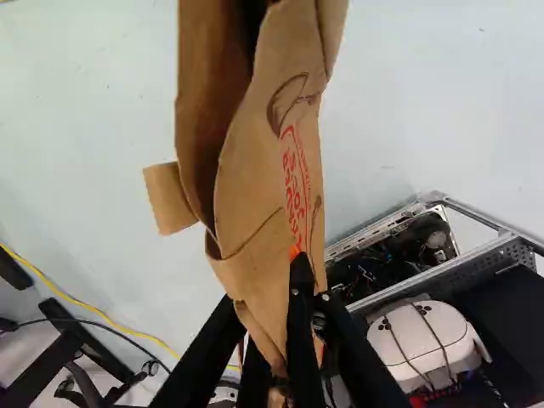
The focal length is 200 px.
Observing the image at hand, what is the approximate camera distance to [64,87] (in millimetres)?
565

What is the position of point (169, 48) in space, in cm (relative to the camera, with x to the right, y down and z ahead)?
(-29.5, -43.5, 52.9)

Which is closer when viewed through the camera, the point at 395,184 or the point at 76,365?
the point at 395,184

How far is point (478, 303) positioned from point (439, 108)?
0.516 meters

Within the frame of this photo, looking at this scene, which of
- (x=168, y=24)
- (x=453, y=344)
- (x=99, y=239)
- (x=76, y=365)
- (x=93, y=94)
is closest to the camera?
(x=453, y=344)

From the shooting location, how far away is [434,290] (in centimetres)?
40.5

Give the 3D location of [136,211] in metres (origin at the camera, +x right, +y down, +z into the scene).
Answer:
(-0.507, -0.005, 0.709)

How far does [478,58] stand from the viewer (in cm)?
52.1

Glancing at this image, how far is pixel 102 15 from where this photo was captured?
50.0 centimetres

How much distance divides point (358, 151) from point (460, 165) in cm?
32.8

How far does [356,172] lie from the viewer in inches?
25.43

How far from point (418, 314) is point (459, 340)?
6.3cm

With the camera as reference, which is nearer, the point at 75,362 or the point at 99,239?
the point at 99,239

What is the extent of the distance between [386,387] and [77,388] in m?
1.748

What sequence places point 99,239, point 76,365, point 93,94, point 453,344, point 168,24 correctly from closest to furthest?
1. point 453,344
2. point 168,24
3. point 93,94
4. point 99,239
5. point 76,365

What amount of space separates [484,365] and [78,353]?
149.4 cm

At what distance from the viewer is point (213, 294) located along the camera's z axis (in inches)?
33.01

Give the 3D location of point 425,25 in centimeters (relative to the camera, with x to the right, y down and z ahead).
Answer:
(36.7, -47.7, 49.8)

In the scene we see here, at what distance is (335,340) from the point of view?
0.108 m

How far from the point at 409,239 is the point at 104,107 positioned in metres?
0.968

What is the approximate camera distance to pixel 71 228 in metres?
0.739

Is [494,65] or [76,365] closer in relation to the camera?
[494,65]

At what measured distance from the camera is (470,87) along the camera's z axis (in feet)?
1.800
